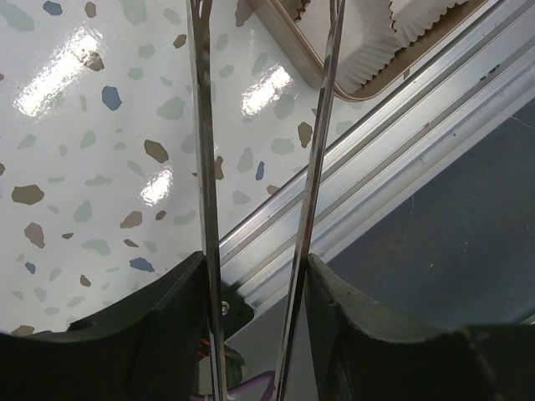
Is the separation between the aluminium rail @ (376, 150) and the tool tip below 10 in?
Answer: Yep
